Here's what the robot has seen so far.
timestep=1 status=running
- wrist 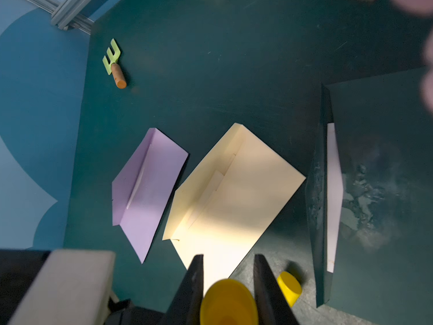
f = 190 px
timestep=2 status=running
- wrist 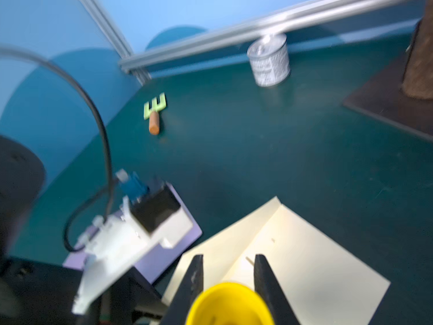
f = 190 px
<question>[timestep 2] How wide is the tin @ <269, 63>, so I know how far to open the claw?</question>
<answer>7.8 cm.</answer>
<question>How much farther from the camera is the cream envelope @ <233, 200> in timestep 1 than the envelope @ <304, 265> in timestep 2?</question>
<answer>7.8 cm.</answer>
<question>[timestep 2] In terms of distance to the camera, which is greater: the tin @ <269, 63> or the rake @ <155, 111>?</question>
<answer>The rake.</answer>
